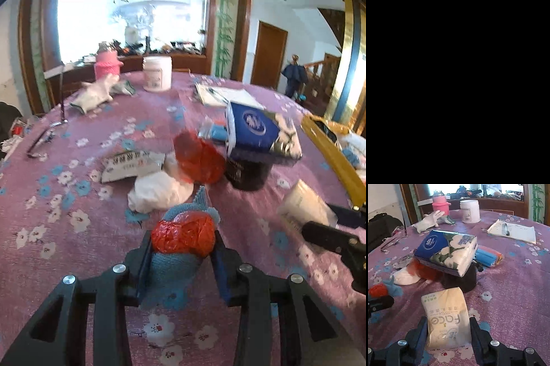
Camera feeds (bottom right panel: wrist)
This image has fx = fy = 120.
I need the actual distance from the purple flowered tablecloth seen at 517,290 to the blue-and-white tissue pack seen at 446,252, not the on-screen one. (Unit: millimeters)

130 millimeters or so.

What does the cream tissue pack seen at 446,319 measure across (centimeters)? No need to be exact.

4 centimeters or so.

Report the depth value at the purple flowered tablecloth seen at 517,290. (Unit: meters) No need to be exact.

Its depth is about 0.17 meters.

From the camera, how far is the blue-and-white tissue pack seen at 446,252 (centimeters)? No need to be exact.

14 centimeters, roughly.

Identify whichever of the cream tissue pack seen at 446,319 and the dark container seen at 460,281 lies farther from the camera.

The dark container is the more distant one.

